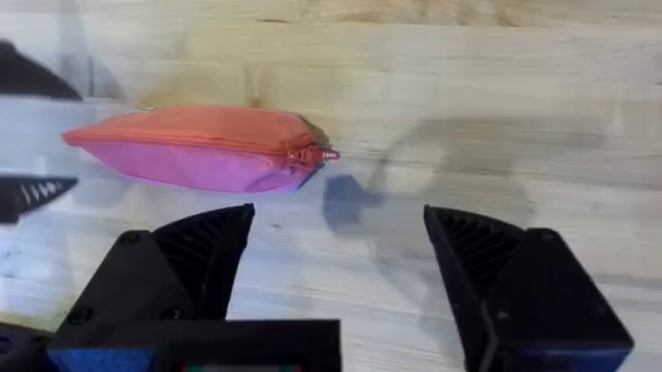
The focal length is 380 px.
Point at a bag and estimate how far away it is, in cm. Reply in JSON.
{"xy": [208, 148], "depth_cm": 30.9}
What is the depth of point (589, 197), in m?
0.342
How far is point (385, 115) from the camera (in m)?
0.371
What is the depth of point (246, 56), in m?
0.392
